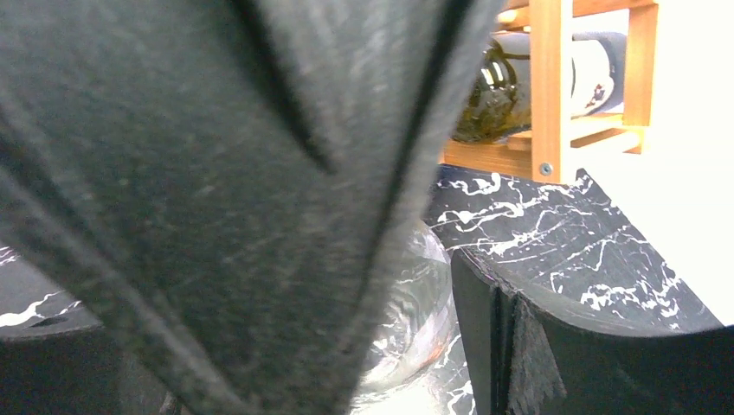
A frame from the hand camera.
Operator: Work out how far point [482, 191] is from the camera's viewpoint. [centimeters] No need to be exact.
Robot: 43
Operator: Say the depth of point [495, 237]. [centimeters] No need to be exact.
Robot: 40
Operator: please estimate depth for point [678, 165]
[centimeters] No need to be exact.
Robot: 47
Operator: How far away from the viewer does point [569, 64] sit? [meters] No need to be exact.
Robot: 0.20
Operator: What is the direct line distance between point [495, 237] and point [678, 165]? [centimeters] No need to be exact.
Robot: 28
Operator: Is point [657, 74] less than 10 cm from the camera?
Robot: no
